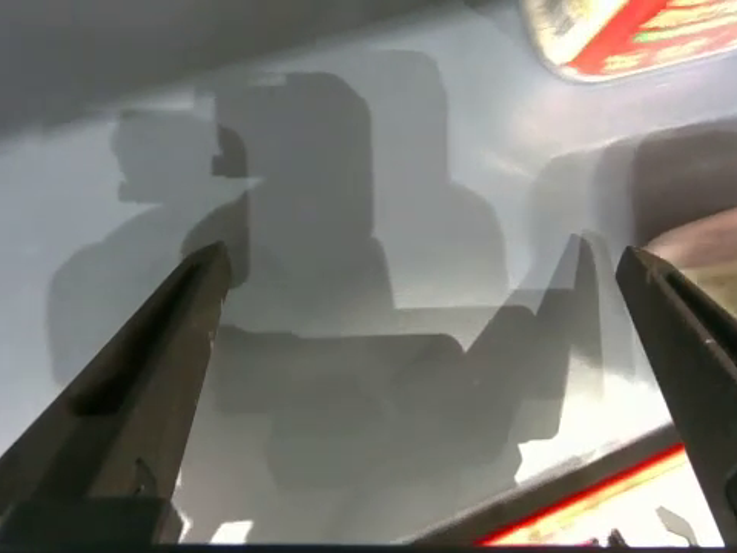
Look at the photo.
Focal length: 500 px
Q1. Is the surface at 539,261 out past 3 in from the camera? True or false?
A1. true

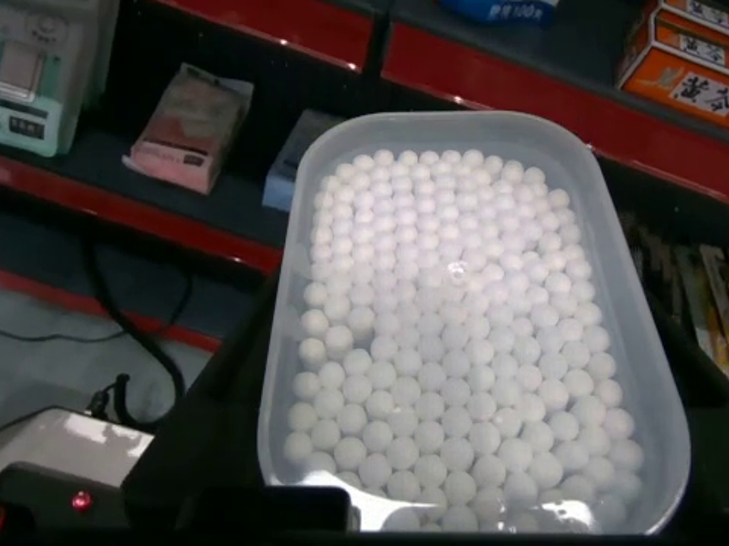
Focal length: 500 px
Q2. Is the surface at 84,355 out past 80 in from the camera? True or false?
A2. false

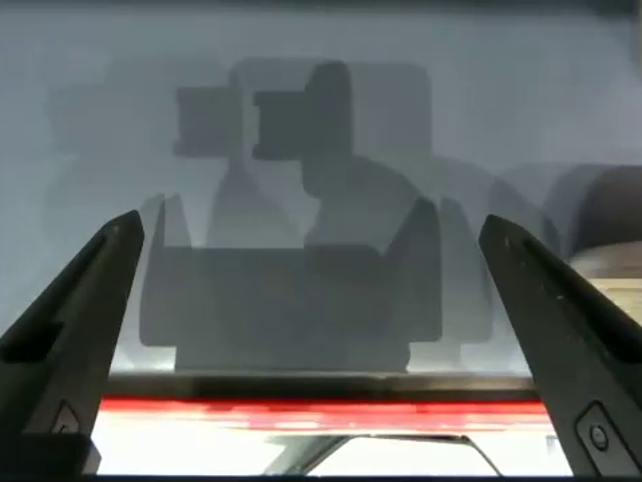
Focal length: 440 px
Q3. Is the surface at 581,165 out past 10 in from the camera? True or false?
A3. false

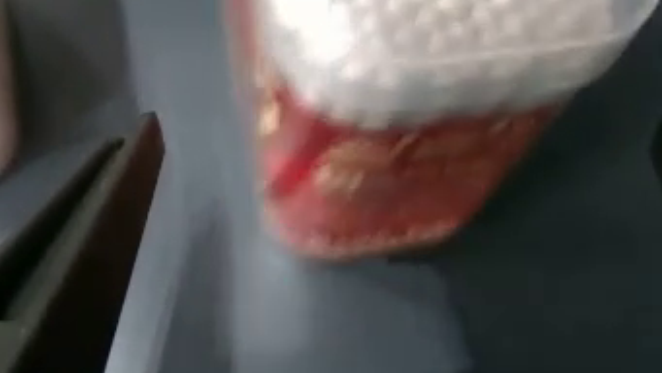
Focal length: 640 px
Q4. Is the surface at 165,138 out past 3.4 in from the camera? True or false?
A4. true

